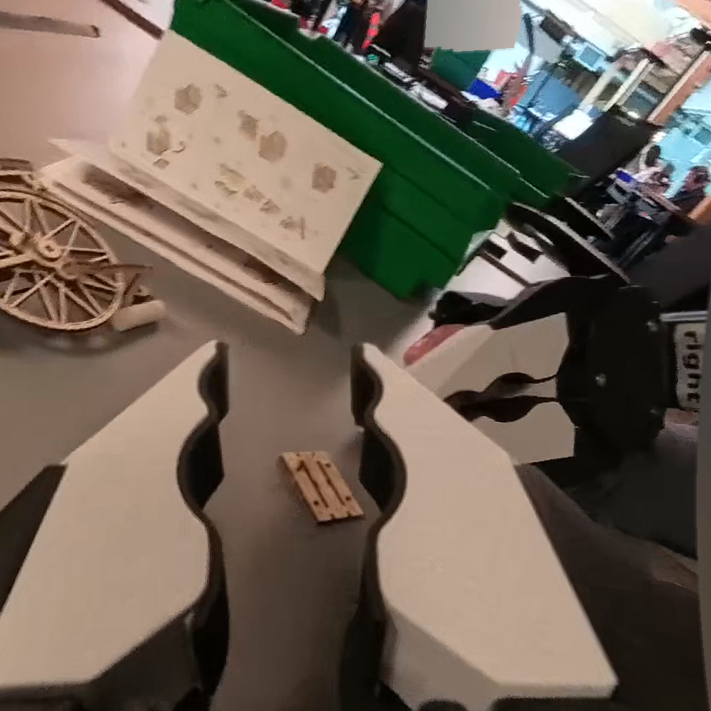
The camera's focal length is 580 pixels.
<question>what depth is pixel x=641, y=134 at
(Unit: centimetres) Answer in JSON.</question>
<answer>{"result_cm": 213.0}</answer>
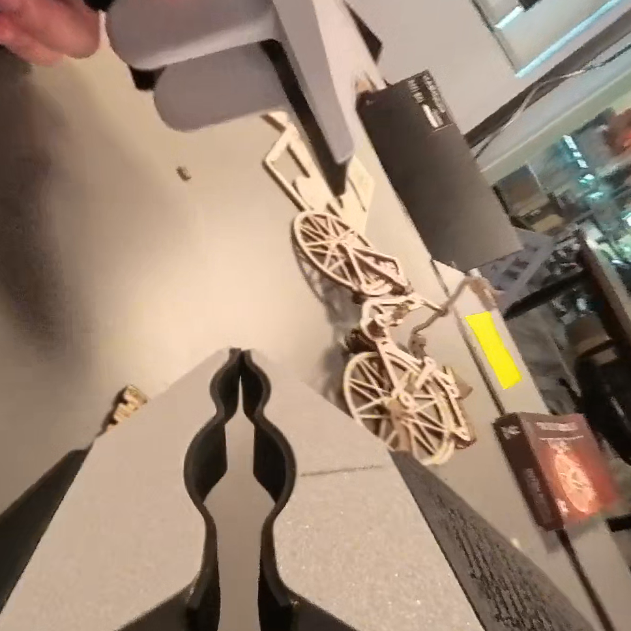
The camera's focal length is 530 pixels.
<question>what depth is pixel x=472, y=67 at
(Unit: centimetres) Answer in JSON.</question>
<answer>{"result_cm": 485.4}</answer>
